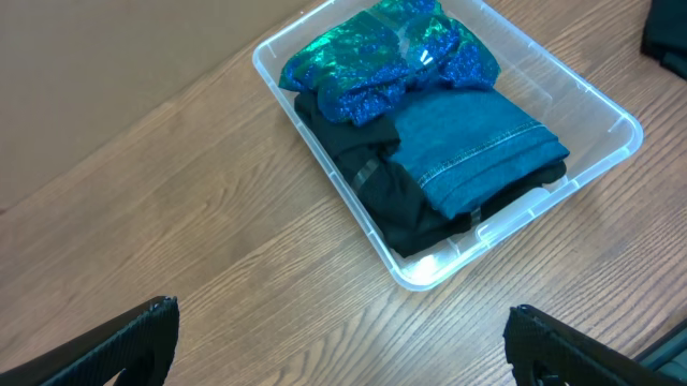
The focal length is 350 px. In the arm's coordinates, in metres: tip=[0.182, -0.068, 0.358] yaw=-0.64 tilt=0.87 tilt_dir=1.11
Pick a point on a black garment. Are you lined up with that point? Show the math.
Black garment: at (413, 225)
Where the gripper would land, going straight down: (405, 334)
Gap right in the image ≈ 0.020 m
Gap up in the image ≈ 0.114 m
Image right, in the arm's axes = (cos(yaw), sin(yaw)) = (cos(-0.64), sin(-0.64)) = (0.802, -0.597)
Image up, in the arm's axes = (-sin(yaw), cos(yaw)) = (0.597, 0.802)
Move = gap right * image right + gap up * image up = 0.020 * (0.802, -0.597) + 0.114 * (0.597, 0.802) = (0.084, 0.079) m
Goal = tip + move = (0.182, -0.068) + (0.084, 0.079) = (0.266, 0.011) m
Length of the move = sqrt(0.084^2 + 0.079^2) = 0.115 m
Lined up (within 0.02 m)? 0.115 >= 0.02, so no
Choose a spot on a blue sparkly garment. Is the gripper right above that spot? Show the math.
Blue sparkly garment: at (402, 48)
Where the gripper would land, going straight down: (405, 334)
Gap right in the image ≈ 0.022 m
Gap up in the image ≈ 0.308 m
Image right, in the arm's axes = (cos(yaw), sin(yaw)) = (cos(-0.64), sin(-0.64)) = (0.802, -0.597)
Image up, in the arm's axes = (-sin(yaw), cos(yaw)) = (0.597, 0.802)
Move = gap right * image right + gap up * image up = 0.022 * (0.802, -0.597) + 0.308 * (0.597, 0.802) = (0.202, 0.234) m
Goal = tip + move = (0.182, -0.068) + (0.202, 0.234) = (0.384, 0.166) m
Length of the move = sqrt(0.202^2 + 0.234^2) = 0.309 m
Lined up (within 0.02 m)? 0.309 >= 0.02, so no
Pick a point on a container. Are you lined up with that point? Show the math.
Container: at (597, 130)
Where the gripper would land, going straight down: (405, 334)
Gap right in the image ≈ 0.217 m
Gap up in the image ≈ 0.198 m
Image right, in the arm's axes = (cos(yaw), sin(yaw)) = (cos(-0.64), sin(-0.64)) = (0.802, -0.597)
Image up, in the arm's axes = (-sin(yaw), cos(yaw)) = (0.597, 0.802)
Move = gap right * image right + gap up * image up = 0.217 * (0.802, -0.597) + 0.198 * (0.597, 0.802) = (0.292, 0.029) m
Goal = tip + move = (0.182, -0.068) + (0.292, 0.029) = (0.474, -0.039) m
Length of the move = sqrt(0.292^2 + 0.029^2) = 0.293 m
Lined up (within 0.02 m)? 0.293 >= 0.02, so no
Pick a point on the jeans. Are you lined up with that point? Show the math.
Jeans: at (476, 144)
Where the gripper would land, going straight down: (405, 334)
Gap right in the image ≈ 0.095 m
Gap up in the image ≈ 0.198 m
Image right, in the arm's axes = (cos(yaw), sin(yaw)) = (cos(-0.64), sin(-0.64)) = (0.802, -0.597)
Image up, in the arm's axes = (-sin(yaw), cos(yaw)) = (0.597, 0.802)
Move = gap right * image right + gap up * image up = 0.095 * (0.802, -0.597) + 0.198 * (0.597, 0.802) = (0.194, 0.102) m
Goal = tip + move = (0.182, -0.068) + (0.194, 0.102) = (0.376, 0.034) m
Length of the move = sqrt(0.194^2 + 0.102^2) = 0.219 m
Lined up (within 0.02 m)? 0.219 >= 0.02, so no
